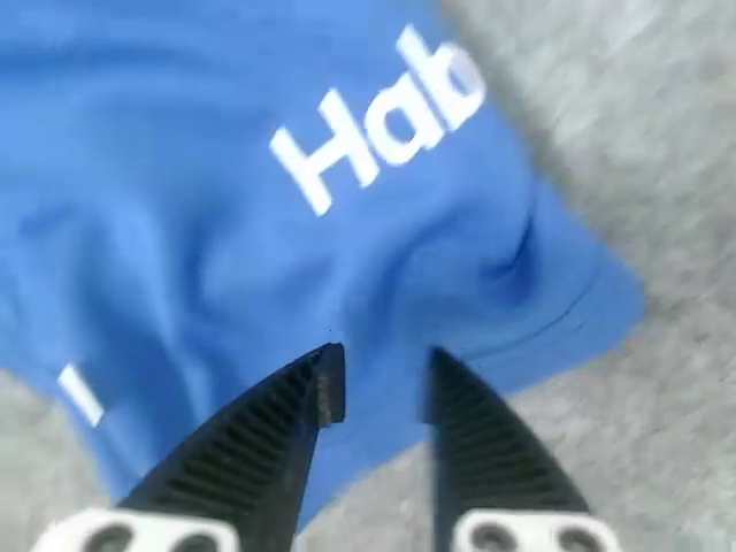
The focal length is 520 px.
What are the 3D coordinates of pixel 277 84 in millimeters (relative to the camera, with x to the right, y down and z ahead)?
(-22, -41, 112)

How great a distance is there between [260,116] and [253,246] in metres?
0.031

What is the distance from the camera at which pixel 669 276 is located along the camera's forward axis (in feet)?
0.430

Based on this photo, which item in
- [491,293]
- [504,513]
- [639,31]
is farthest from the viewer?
[491,293]

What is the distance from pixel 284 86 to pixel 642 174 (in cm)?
8.3

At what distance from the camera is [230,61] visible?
110 millimetres

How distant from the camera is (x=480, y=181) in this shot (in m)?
0.115

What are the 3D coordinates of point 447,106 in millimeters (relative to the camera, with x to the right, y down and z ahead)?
(15, -37, 112)

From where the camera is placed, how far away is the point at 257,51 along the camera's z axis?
10.9 cm

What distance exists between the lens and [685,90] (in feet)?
0.364

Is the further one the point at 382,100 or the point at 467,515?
the point at 382,100

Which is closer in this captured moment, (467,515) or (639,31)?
(467,515)

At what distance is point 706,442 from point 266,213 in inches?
5.66

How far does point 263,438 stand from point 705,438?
0.132 metres

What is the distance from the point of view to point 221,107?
115mm

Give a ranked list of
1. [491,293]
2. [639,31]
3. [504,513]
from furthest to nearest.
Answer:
[491,293] > [639,31] > [504,513]

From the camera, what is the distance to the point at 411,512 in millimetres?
174

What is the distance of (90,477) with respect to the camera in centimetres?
17.0

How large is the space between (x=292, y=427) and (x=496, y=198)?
0.215 ft

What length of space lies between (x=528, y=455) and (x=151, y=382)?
0.334 feet

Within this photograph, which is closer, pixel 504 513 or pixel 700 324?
pixel 504 513

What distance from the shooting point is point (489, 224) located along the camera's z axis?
119 mm

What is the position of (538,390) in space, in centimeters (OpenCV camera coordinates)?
(4.6, 3.3, 14.9)
